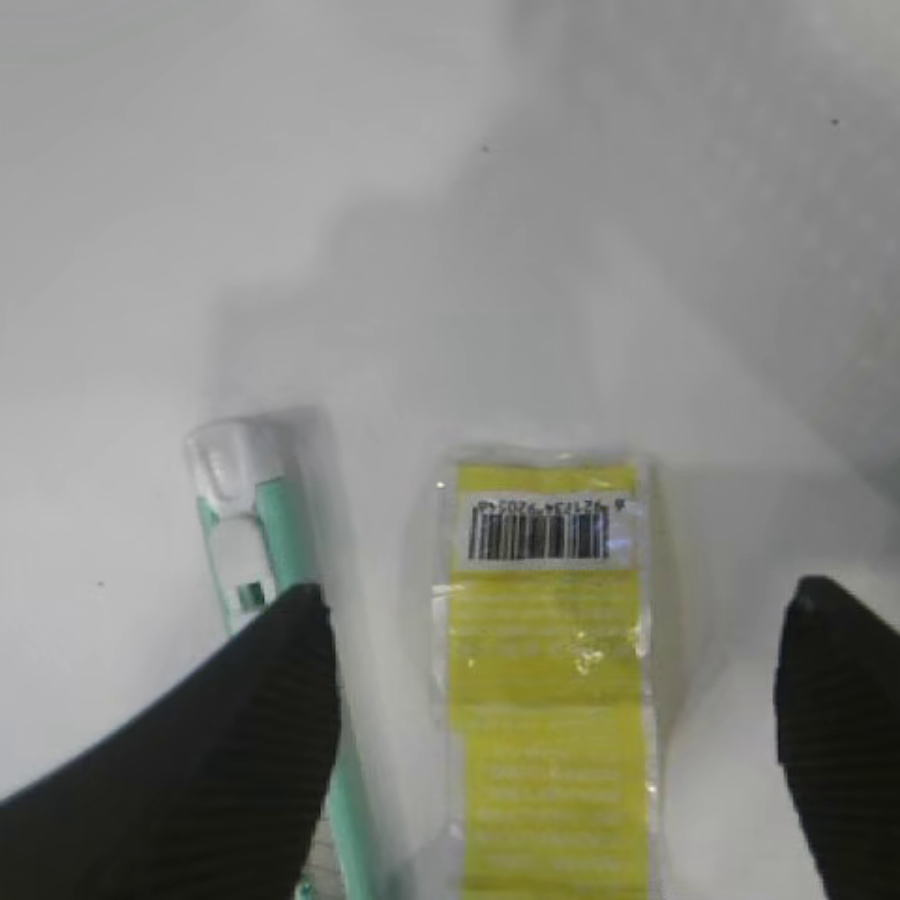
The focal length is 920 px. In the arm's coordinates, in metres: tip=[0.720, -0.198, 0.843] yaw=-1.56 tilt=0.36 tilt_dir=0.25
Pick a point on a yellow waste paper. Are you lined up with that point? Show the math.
Yellow waste paper: at (546, 696)
Spot straight below the gripper: (565, 542)
Error right in the image ~ -0.003 m
Error up in the image ~ -0.025 m
Image right, in the arm's axes = (cos(yaw), sin(yaw)) = (cos(-1.56), sin(-1.56)) = (0.011, -1.000)
Image up, in the arm's axes = (-sin(yaw), cos(yaw)) = (1.000, 0.011)
Move = error right * image right + error up * image up = -0.003 * (0.011, -1.000) + (-0.025) * (1.000, 0.011) = (-0.025, 0.003) m
Target = tip + move = (0.720, -0.198) + (-0.025, 0.003) = (0.695, -0.195) m
Length of the move = sqrt((-0.025)**2 + 0.003**2) = 0.025 m
Lined up (within 0.02 m)? 0.025 >= 0.02, so no
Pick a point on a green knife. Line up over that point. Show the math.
Green knife: at (257, 544)
Spot straight below the gripper: (565, 542)
Error right in the image ~ -0.054 m
Error up in the image ~ 0.001 m
Image right, in the arm's axes = (cos(yaw), sin(yaw)) = (cos(-1.56), sin(-1.56)) = (0.011, -1.000)
Image up, in the arm's axes = (-sin(yaw), cos(yaw)) = (1.000, 0.011)
Move = error right * image right + error up * image up = -0.054 * (0.011, -1.000) + 0.001 * (1.000, 0.011) = (0.000, 0.054) m
Target = tip + move = (0.720, -0.198) + (0.000, 0.054) = (0.720, -0.144) m
Length of the move = sqrt(0.000**2 + 0.054**2) = 0.054 m
Already lined up (within 0.02 m)? 0.054 >= 0.02, so no
